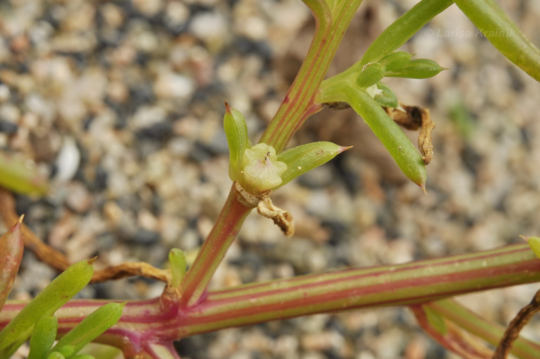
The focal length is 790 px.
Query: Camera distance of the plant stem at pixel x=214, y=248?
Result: 8.9 cm.
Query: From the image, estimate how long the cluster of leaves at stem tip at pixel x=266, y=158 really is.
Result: 1.2 cm.
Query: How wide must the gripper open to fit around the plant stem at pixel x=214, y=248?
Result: 0.3 cm.
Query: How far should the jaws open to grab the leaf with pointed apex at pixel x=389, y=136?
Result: 0.2 cm.
